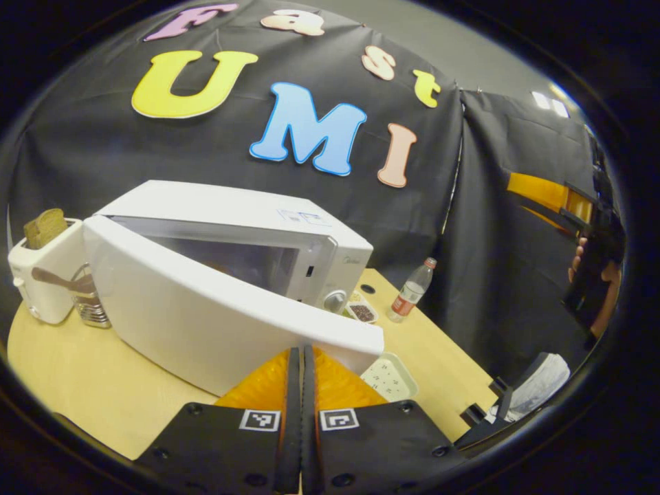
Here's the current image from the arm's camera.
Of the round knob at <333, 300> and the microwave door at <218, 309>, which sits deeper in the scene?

The round knob is further away.

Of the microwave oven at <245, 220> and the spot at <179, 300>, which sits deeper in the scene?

The microwave oven at <245, 220> is further away.

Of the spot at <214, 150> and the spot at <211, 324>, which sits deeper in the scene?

The spot at <214, 150> is further away.

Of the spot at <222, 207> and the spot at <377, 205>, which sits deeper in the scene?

The spot at <377, 205> is further away.

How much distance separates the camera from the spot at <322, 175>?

It's roughly 0.701m from the lens.

